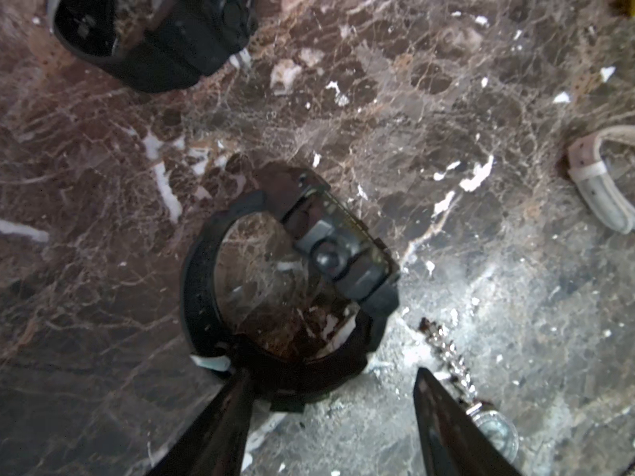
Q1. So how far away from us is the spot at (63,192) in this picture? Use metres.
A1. That's 0.122 m.

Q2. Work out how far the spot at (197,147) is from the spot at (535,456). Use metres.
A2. About 0.210 m.

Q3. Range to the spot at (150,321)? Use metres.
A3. Roughly 0.123 m from the viewpoint.

